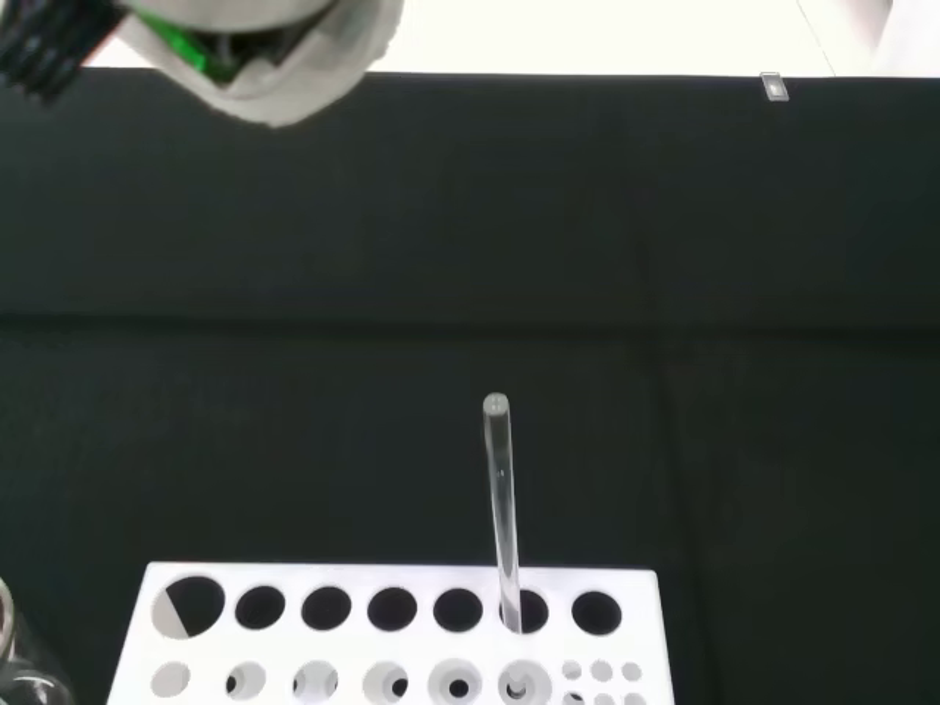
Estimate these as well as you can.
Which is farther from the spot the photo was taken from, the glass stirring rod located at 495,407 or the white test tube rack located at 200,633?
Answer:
The white test tube rack.
